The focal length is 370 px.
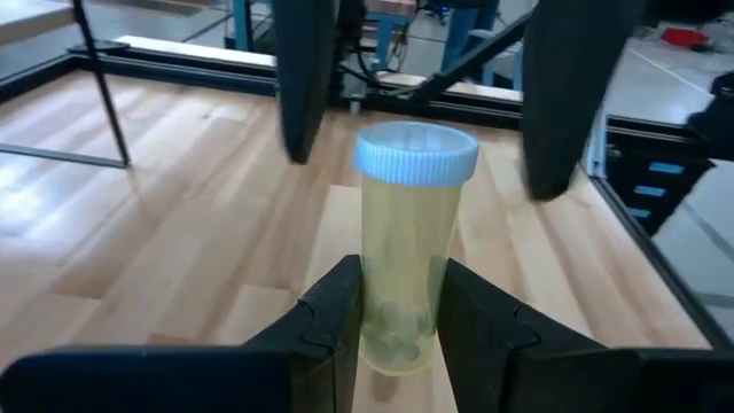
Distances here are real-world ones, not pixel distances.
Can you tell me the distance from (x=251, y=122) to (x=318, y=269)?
0.272 meters

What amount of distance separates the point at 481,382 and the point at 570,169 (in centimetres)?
4.6

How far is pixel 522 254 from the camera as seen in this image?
34.1 cm

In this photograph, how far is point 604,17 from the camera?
0.220ft

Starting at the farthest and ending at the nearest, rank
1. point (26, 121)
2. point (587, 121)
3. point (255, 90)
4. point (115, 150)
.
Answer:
point (255, 90) → point (26, 121) → point (115, 150) → point (587, 121)

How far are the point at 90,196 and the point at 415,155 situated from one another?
0.374 metres

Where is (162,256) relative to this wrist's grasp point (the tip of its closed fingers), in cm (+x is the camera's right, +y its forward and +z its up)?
(-17.4, 18.2, -1.8)

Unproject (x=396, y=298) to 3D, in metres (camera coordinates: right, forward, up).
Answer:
(0.006, 0.088, -0.021)

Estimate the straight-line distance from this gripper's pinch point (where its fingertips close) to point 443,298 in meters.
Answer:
0.020

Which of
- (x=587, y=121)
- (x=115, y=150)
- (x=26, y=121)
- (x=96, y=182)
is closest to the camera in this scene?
(x=587, y=121)

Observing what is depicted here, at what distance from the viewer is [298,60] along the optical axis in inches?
3.39

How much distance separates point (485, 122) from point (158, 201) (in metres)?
0.444

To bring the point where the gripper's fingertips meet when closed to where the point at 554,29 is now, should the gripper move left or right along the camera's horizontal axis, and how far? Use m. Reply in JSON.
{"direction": "right", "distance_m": 0.025}

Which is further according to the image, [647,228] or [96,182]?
[647,228]

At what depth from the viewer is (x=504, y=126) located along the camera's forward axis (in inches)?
21.98

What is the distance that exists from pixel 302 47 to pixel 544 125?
0.056 m

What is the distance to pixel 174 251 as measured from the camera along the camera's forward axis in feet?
0.971

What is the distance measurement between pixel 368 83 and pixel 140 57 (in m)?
0.369

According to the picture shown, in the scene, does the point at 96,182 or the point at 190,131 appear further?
the point at 190,131

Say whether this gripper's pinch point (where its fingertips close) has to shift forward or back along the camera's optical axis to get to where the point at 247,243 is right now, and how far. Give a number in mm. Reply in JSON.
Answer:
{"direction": "forward", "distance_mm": 203}

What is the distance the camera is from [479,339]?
72 mm

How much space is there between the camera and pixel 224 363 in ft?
0.112

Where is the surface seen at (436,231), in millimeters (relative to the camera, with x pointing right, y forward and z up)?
(15, 82, -5)

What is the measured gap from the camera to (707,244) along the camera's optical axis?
6.033ft

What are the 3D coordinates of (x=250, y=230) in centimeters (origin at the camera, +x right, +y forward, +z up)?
(-10.5, 32.7, -1.8)

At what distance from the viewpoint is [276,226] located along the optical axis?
1.093 feet

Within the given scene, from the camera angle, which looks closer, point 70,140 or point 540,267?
point 540,267
